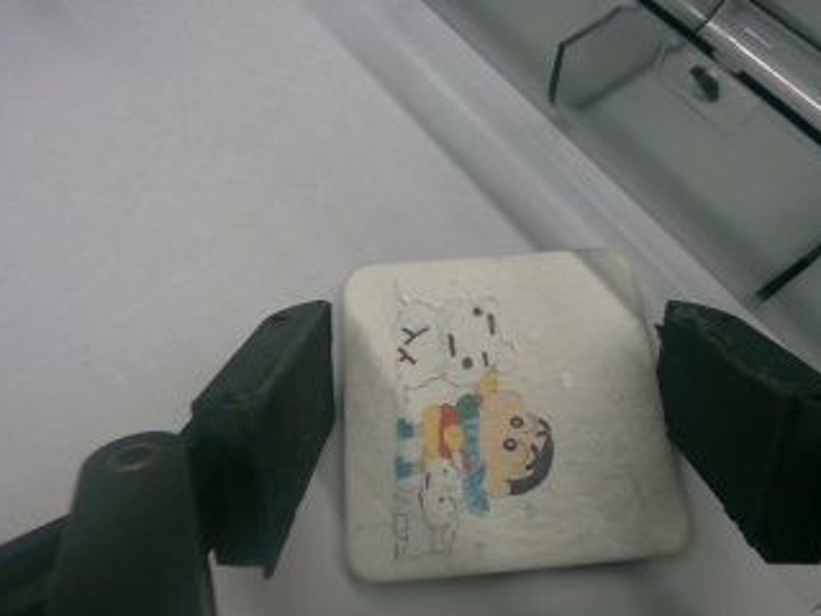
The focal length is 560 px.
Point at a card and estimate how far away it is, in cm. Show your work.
Position in the image: (511, 463)
Edge pixels: (344, 426), (658, 401)
Apparent size = √((658 − 344)² + (426 − 401)²) = 315 px
Physical size ≈ 5.0 cm
Distance from the camera = focal length × physical size / apparent size = 560 × 5.0 / 315 = 8.9 cm
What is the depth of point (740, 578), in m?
0.10
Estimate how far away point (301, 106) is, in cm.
13.6
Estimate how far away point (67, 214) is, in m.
0.12
